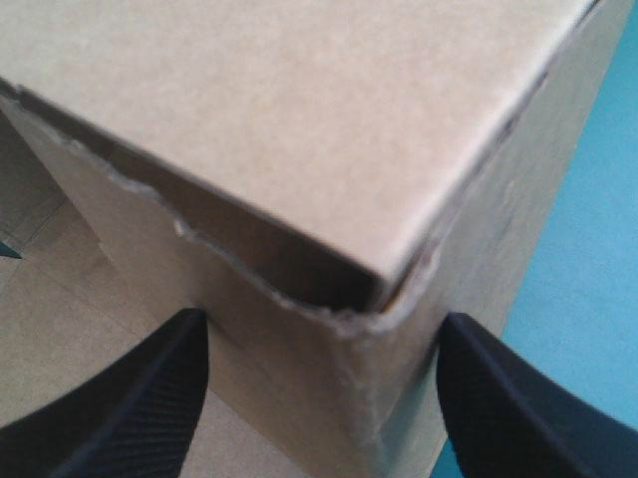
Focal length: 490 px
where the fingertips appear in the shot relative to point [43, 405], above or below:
above
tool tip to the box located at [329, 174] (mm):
59
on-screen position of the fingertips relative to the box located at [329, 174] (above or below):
below
